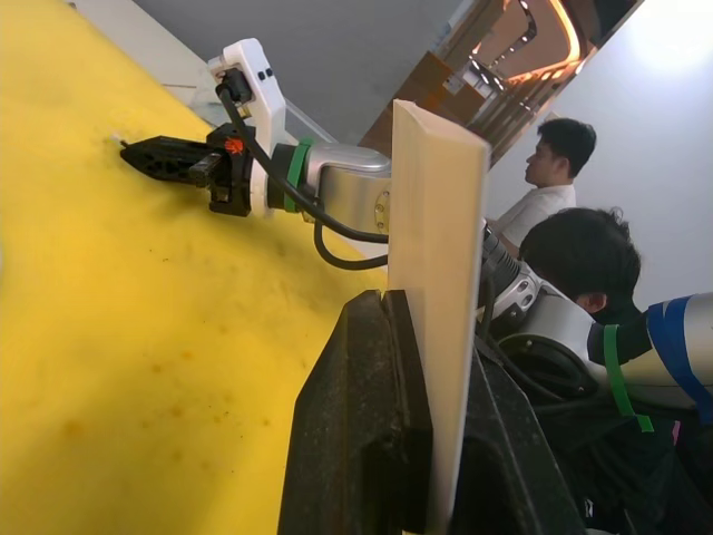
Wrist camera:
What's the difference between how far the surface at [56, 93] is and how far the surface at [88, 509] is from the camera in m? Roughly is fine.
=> 0.17 m
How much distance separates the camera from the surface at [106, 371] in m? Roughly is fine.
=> 0.19 m
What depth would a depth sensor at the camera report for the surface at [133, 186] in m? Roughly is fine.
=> 0.30 m
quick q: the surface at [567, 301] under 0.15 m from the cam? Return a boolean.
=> False
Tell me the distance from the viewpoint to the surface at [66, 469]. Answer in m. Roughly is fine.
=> 0.15 m
